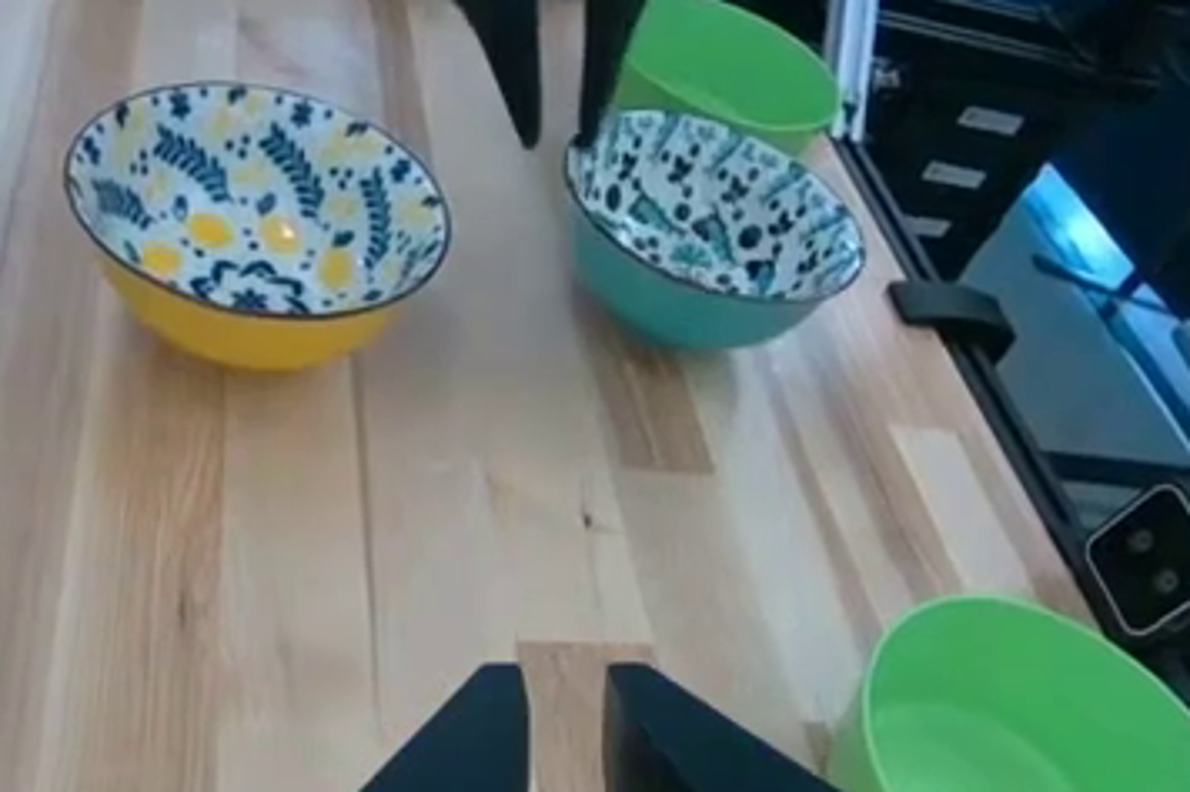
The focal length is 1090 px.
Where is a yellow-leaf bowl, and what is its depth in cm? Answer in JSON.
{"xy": [259, 208], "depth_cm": 39.7}
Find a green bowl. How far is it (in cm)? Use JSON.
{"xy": [1024, 750], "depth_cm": 34.4}
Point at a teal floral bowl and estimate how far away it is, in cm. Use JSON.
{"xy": [720, 242], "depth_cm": 46.2}
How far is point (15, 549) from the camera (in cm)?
30.6
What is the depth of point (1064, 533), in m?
0.427
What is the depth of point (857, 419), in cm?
44.2
